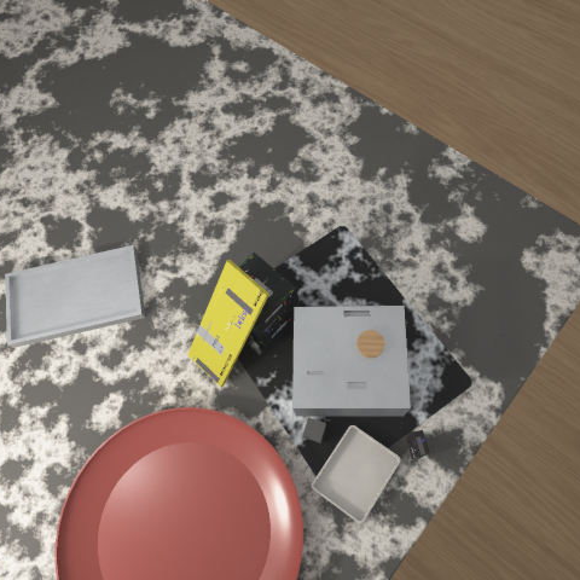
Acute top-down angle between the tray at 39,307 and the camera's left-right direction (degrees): 12
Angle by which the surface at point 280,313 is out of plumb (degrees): 1
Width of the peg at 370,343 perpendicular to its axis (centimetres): 3.1
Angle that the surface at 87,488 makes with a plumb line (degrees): 59
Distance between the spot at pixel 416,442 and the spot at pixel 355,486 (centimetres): 9.7
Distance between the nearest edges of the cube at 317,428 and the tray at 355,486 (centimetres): 1.7
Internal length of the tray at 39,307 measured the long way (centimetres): 16.6
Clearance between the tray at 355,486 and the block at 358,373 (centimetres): 1.2
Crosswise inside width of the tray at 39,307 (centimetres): 9.2
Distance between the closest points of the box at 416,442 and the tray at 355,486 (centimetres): 1.4
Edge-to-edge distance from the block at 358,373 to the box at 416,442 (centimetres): 2.5
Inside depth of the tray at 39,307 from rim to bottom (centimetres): 1.0
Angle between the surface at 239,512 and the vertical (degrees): 90
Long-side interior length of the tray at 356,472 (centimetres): 8.2
